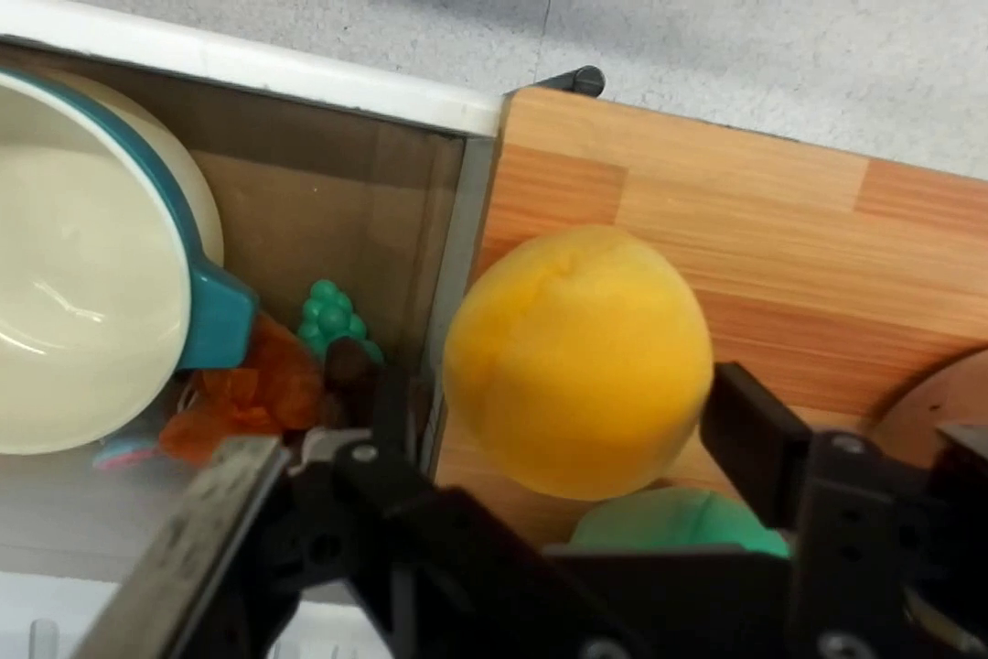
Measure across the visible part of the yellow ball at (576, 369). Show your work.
Physical span ~ 6.1 cm
Opposite edges: (493, 460), (671, 266)
Span in the image = sqrt((671 - 493)**2 + (460 - 266)**2) = 263 px
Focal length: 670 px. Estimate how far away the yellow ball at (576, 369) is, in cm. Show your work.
Depth = focal length * physical span / span in the image = 670 * 6.1 / 263 = 15.5 cm
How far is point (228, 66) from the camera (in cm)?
18.5
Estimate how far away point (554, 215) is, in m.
0.19
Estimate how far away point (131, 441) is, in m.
0.26
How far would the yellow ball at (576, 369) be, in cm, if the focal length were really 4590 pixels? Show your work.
Depth = focal length * physical span / span in the image = 4590 * 6.1 / 263 = 106.5 cm
